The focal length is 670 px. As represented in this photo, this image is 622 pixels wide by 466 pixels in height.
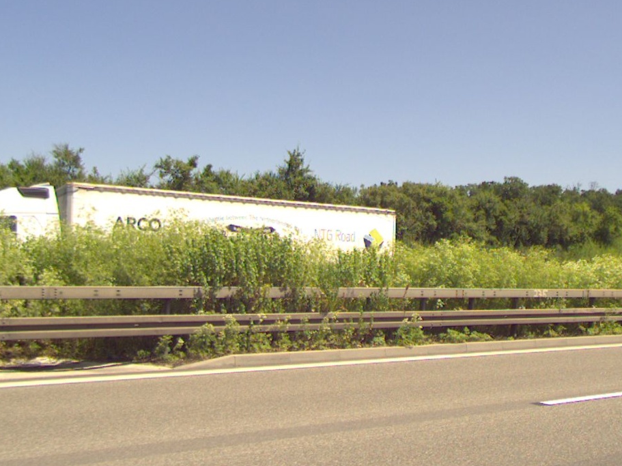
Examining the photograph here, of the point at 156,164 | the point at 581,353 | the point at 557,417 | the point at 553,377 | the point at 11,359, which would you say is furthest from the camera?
the point at 156,164

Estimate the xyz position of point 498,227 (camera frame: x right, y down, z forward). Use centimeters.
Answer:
(1433, -36, 5176)

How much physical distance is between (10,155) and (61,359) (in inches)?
1075

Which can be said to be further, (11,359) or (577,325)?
(577,325)

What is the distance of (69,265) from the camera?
11.0m

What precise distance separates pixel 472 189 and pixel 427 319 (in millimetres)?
40715

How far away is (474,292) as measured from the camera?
47.8 feet

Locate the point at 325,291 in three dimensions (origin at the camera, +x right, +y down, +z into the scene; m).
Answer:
(0.25, 1.00, 11.86)

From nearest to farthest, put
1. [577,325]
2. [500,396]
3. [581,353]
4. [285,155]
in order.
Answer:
[500,396], [581,353], [577,325], [285,155]

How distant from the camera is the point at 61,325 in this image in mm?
9625

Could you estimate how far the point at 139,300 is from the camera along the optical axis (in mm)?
10875

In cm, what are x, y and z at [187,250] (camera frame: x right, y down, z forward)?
(-202, 28, 1095)

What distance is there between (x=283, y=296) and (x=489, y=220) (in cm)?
4206

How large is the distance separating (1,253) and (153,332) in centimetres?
270

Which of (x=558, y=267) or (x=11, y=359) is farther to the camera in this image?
(x=558, y=267)

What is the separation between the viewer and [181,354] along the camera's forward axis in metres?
10.4

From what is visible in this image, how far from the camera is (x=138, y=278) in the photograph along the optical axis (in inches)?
419

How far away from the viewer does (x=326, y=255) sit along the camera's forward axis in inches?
499

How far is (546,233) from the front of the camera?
56.1 m

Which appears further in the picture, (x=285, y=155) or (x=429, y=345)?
(x=285, y=155)

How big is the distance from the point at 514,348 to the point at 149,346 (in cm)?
685

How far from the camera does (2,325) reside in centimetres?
925

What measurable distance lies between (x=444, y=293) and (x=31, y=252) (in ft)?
26.3
